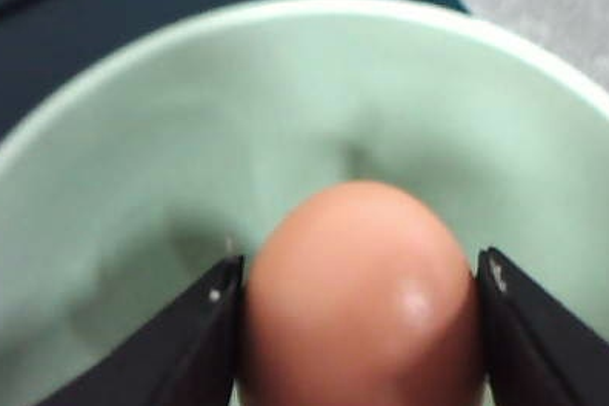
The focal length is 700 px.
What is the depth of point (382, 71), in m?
0.137
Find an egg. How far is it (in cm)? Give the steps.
Position in the image: (363, 365)
Edge pixels: (243, 329), (479, 329)
Size in the image = 479 - 243 = 236 px
True size ≈ 3.8 cm
Distance from the camera = focal length × true size / size in the image = 700 × 3.8 / 236 = 11.3 cm
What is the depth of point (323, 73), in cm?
13.7
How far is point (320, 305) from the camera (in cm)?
10.7
